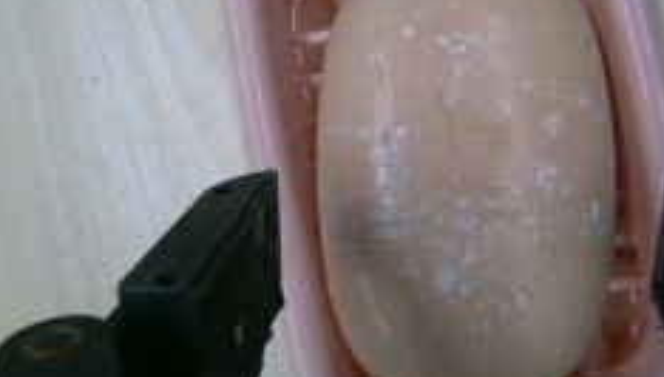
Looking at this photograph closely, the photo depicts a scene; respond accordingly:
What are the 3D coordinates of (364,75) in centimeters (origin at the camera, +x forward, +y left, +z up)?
(11.5, -0.6, 2.1)

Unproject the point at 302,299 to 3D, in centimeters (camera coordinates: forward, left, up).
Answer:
(12.6, 0.6, -2.2)

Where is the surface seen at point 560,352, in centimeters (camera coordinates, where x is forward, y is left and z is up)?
(11.2, -4.3, -3.1)

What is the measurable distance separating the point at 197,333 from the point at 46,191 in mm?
120

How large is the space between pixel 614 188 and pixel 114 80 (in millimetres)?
127

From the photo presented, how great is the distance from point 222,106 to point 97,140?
34mm

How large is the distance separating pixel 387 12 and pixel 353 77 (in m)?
0.014

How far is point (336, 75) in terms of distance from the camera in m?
0.119

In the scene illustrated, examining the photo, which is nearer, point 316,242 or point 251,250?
point 251,250

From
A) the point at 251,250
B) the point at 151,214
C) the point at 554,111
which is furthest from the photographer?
the point at 151,214

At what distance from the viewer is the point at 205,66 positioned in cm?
16.4

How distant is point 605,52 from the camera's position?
4.81 inches

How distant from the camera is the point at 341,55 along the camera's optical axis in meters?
0.119

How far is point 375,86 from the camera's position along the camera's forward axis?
11.4cm

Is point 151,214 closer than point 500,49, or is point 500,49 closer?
point 500,49

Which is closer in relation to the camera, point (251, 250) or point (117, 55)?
point (251, 250)

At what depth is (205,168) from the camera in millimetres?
164

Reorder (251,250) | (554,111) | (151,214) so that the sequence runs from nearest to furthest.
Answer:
1. (251,250)
2. (554,111)
3. (151,214)

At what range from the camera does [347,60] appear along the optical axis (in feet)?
0.385

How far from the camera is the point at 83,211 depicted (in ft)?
0.556

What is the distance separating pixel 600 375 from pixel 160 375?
0.309 ft

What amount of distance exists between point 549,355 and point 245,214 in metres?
0.065

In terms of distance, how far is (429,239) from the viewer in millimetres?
110
